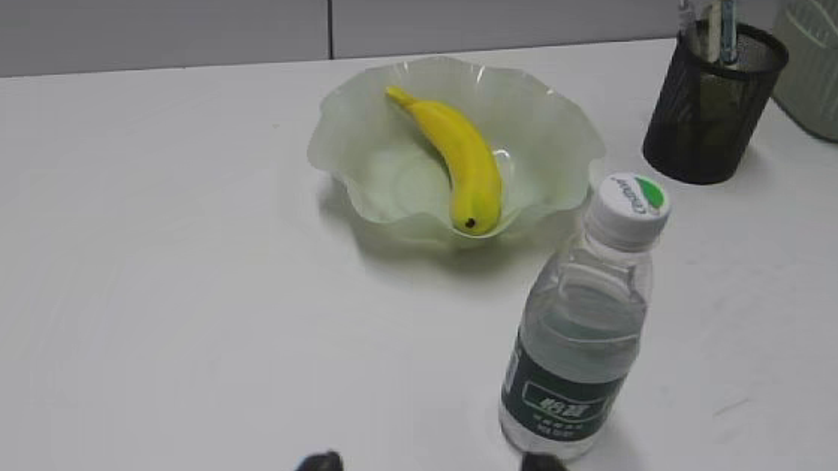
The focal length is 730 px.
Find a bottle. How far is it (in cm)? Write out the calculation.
Pixel: (584, 314)
Edge pixels: (528, 299), (641, 330)
Span in pixels = √((641 − 528)² + (330 − 299)²) = 117 px
Actual span ≈ 5.3 cm
Depth = focal length × actual span ÷ span in pixels = 730 × 5.3 ÷ 117 = 33.1 cm
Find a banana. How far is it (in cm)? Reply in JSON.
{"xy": [475, 175], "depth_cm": 51.0}
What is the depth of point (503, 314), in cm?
48.4
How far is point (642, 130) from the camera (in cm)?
64.8
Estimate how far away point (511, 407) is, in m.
0.392
